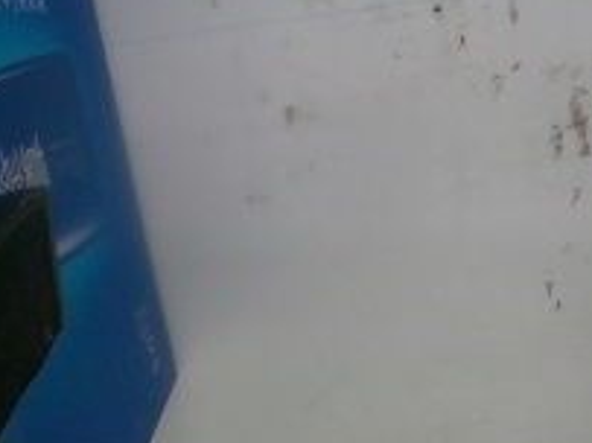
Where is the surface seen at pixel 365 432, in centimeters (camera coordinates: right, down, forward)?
(3.4, 10.4, 32.3)

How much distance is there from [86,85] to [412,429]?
0.733 feet

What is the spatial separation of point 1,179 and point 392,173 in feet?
0.56

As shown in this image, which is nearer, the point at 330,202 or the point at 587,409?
the point at 330,202

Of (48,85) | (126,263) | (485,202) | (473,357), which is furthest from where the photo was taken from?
(473,357)

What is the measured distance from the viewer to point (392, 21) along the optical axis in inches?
10.38

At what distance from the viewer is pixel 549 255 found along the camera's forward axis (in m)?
0.29

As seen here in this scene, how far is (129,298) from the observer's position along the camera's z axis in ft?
0.85

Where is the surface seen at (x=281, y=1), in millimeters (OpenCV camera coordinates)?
(-6, -93, 262)

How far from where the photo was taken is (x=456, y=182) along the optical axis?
0.28m

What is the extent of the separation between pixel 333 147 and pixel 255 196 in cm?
4.2

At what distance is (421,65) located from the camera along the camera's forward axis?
26.9 centimetres

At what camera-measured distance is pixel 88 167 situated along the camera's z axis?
23.1cm

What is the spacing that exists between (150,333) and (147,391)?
0.03m

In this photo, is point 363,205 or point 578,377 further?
point 578,377

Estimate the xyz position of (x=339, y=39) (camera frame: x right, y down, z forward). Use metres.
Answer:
(0.018, -0.078, 0.266)

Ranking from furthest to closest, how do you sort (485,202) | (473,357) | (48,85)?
(473,357), (485,202), (48,85)

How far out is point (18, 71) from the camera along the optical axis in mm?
183

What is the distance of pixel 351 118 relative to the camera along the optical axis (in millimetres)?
276

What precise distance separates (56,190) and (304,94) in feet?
0.39

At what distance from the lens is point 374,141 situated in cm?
27.9

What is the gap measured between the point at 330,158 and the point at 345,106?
2.4cm
